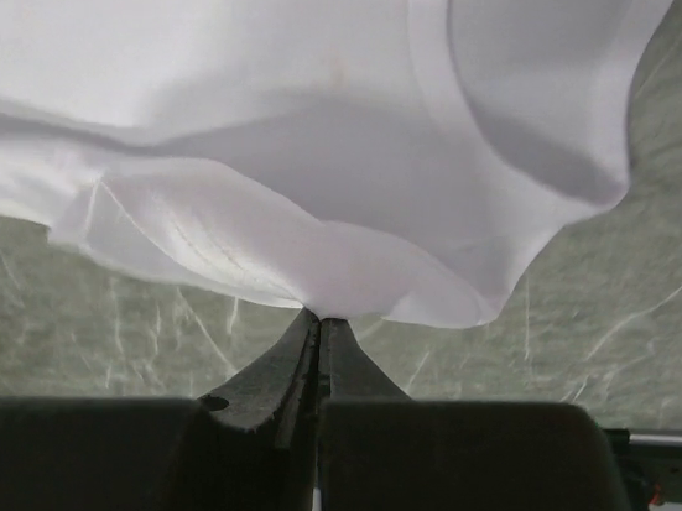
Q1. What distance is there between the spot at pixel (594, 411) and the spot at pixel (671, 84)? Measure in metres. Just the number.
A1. 0.229

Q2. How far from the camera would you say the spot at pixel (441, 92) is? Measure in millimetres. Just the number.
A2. 193

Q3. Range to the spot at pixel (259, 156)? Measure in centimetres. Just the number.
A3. 22.4

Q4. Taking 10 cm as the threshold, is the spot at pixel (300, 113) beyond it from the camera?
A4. Yes.

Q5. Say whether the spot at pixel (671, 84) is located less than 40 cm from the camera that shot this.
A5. Yes.

